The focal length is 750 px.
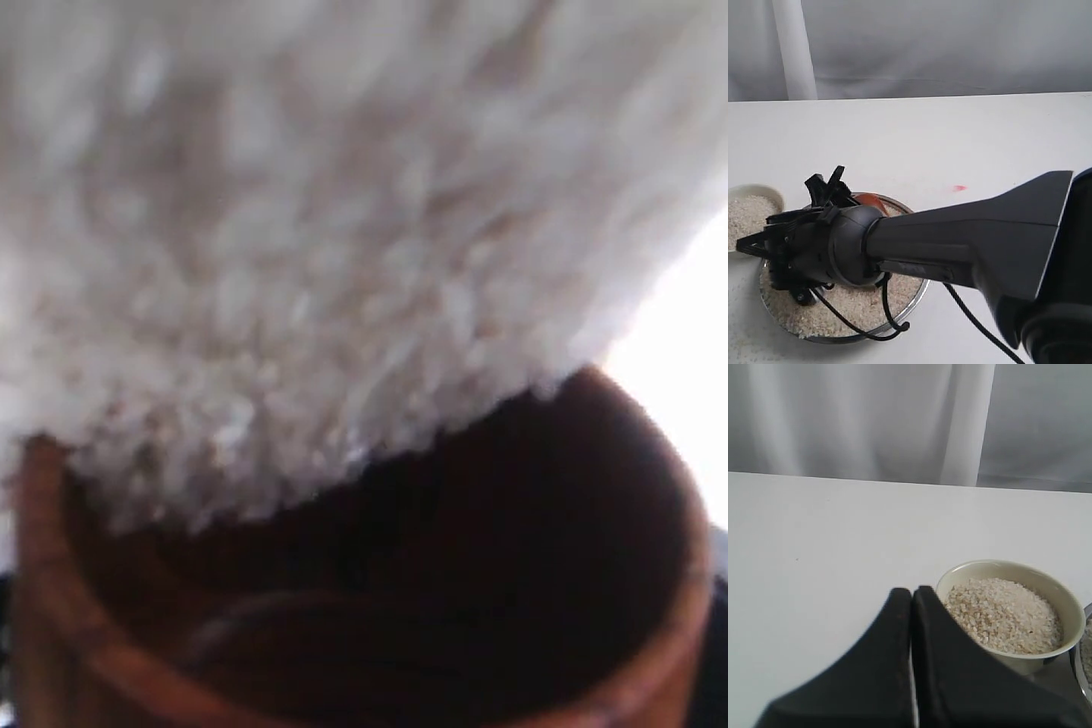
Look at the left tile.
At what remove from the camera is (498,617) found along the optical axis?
11.7cm

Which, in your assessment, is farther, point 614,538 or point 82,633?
point 614,538

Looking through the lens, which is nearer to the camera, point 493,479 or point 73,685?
point 73,685

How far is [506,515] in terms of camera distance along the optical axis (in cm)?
11.6

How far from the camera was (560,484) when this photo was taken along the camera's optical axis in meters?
0.110

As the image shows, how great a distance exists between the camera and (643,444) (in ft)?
0.320

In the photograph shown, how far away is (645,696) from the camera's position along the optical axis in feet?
0.224

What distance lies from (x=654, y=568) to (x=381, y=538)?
4.4cm

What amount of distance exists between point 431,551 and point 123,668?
0.068 meters

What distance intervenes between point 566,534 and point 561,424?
0.051 ft

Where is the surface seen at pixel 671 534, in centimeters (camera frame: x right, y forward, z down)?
(3.5, 8.9, 1.9)

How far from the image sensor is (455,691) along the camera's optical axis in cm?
11.4

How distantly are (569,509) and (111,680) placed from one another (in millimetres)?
69

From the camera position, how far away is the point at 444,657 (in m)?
0.117

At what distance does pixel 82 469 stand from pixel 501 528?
64 millimetres

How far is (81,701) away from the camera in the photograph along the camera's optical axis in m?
0.065

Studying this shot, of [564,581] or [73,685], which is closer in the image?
[73,685]

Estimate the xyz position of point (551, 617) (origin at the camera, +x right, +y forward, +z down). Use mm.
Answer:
(26, 110, 36)

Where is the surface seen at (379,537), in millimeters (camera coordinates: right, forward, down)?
(2, 122, 28)

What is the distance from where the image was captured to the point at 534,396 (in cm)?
11.0
